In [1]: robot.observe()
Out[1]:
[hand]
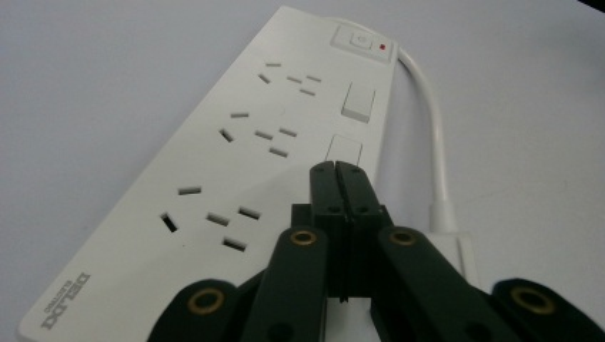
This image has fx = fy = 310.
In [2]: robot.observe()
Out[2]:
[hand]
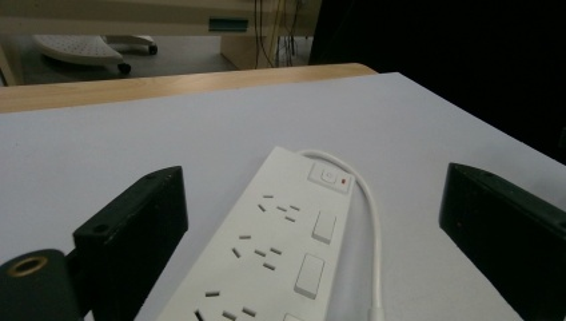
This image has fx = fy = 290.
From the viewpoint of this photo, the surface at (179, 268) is 19.8 cm away.
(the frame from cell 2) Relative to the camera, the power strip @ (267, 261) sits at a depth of 18.8 cm.
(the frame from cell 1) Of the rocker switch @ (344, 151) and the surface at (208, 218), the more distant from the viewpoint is the rocker switch @ (344, 151).
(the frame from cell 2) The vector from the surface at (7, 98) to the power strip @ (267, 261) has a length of 35.0 cm.
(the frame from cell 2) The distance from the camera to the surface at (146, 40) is 169.8 cm.
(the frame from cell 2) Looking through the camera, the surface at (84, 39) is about 147.8 cm away.
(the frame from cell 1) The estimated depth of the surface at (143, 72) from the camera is 18.2 cm.
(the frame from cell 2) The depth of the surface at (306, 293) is 17.7 cm.
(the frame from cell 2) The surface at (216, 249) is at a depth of 18.7 cm.
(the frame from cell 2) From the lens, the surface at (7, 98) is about 31.9 cm away.
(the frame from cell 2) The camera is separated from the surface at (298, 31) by 156.2 cm.
